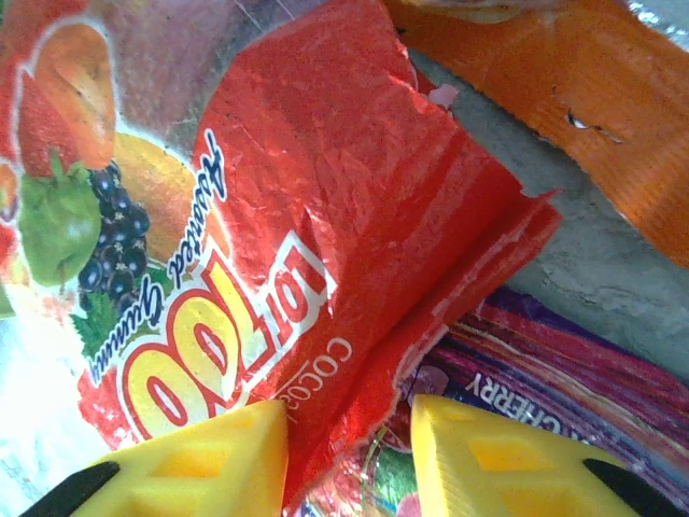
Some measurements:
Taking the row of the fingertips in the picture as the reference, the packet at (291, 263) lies above it.
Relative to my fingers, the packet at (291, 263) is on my left.
